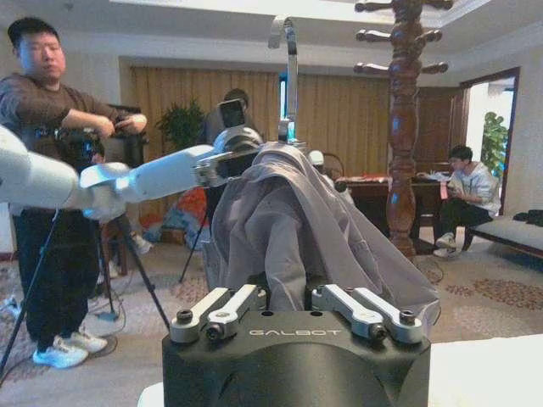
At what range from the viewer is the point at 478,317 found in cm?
226.0

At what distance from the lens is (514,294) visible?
8.625 ft

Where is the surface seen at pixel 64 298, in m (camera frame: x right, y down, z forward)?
(-1.050, 0.481, 1.696)

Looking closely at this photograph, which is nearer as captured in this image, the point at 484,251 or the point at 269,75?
the point at 484,251

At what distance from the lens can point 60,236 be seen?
5.139ft

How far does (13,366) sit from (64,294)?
18.14 inches

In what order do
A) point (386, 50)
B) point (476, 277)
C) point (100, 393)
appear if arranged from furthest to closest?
point (386, 50) → point (476, 277) → point (100, 393)

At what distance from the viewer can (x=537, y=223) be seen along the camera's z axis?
327.7 cm

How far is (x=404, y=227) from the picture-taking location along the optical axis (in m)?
0.965

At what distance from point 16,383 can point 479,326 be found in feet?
8.708

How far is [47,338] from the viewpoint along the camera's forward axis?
5.582 feet

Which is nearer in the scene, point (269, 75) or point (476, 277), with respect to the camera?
point (476, 277)

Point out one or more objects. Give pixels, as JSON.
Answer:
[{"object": "shirt", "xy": [314, 220]}]

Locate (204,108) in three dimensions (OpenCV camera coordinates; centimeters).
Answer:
(-89.7, -140.2, 474.9)

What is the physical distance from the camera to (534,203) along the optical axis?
365.4cm

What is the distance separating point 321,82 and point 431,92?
157.0 centimetres

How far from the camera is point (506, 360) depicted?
2.574ft

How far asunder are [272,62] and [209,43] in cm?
83.1
